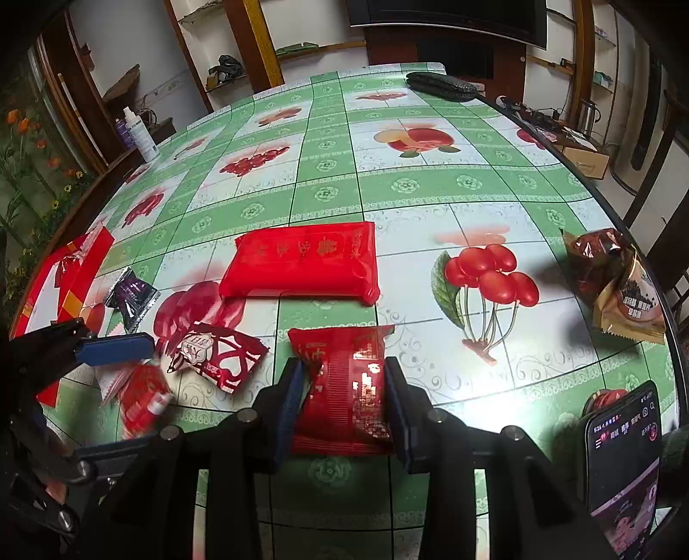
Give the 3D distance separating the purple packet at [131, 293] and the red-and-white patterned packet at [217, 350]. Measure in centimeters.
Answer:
~13.8 centimeters
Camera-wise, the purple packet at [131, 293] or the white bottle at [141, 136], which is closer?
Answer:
The purple packet, by the look of it.
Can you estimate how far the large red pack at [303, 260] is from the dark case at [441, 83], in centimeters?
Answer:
43.2 centimeters
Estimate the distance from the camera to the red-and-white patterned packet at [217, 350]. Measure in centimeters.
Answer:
Approximately 12.4 centimeters.
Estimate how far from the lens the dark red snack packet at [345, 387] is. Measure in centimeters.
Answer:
The camera is 9.9 centimeters from the dark red snack packet at [345, 387].
